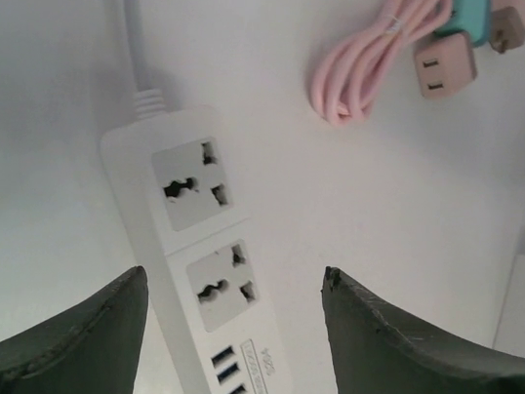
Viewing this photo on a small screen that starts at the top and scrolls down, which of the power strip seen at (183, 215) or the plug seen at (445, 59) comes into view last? The power strip
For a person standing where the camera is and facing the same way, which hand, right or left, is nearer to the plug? Right
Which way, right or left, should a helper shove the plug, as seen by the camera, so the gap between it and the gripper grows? Right
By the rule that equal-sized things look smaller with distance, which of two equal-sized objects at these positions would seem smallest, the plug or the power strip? The plug
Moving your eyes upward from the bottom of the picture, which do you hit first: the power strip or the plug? The power strip
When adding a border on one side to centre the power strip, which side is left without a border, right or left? Right
